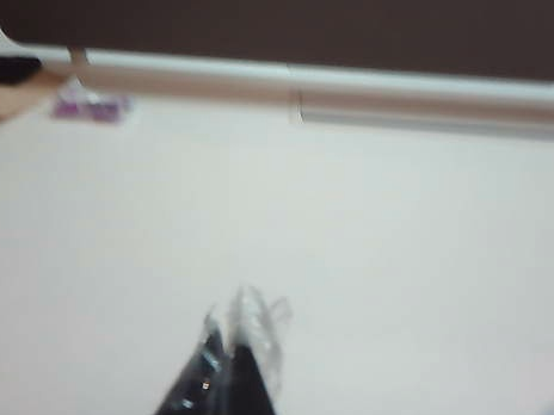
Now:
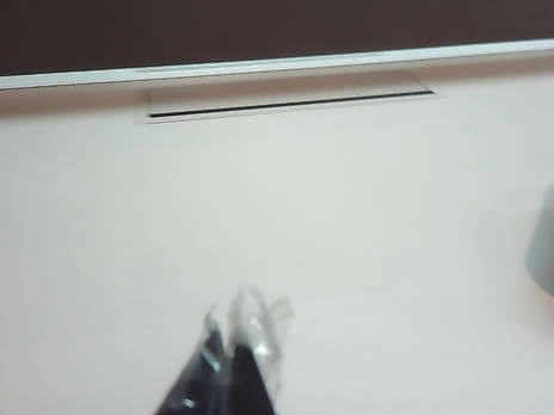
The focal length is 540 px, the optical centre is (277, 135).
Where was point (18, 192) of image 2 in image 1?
[181, 170]
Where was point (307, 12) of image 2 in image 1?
[476, 35]
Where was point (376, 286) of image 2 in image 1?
[537, 346]
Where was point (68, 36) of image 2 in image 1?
[237, 29]
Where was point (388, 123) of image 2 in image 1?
out of view
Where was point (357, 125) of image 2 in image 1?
[518, 163]
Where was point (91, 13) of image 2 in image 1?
[262, 10]
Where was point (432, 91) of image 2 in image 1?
out of view
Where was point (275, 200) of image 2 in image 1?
[426, 228]
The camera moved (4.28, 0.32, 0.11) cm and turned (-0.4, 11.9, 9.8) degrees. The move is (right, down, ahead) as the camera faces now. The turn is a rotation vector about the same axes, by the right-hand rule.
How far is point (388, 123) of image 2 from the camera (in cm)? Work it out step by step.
Match in image 1: out of view, so can't triangulate
Estimated depth ~ 63.3 cm
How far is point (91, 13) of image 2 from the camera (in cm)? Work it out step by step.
Match in image 1: (262, 10)
Lens distortion: small
With the camera's turn undone = (262, 10) rotated by (0.4, -11.9, -9.8) degrees = (125, 16)
Disparity in x = 125 - 91 = 34 px
Pixels from centre = 125 - 277 = -152 px
Depth = (focal length * move right - pixels from centre * move ahead) / disparity = (540 * 4.28 - (-152) * 0.11) / 34 = (2311.2 - (-16.72)) / 34 = 2327.92 / 34 = 68.5 cm
